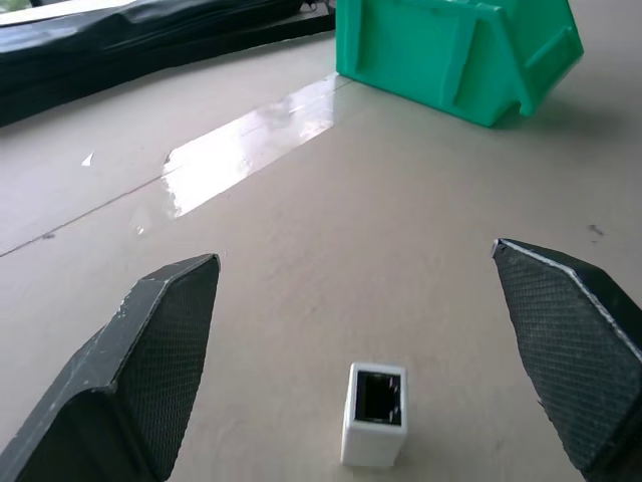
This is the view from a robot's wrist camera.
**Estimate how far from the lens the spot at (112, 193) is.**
237 mm from the camera.

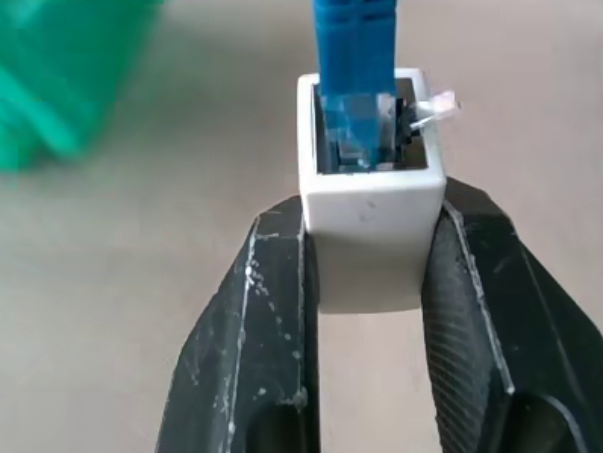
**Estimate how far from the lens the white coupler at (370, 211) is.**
78 mm from the camera.

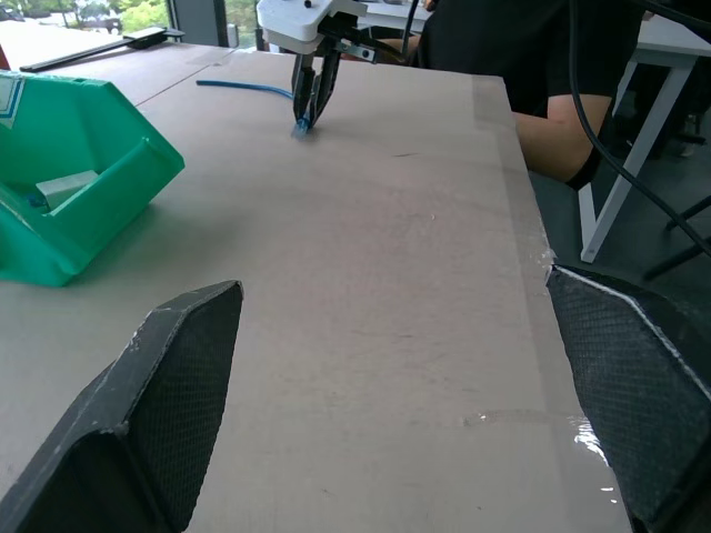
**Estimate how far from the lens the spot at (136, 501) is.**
61 mm from the camera.

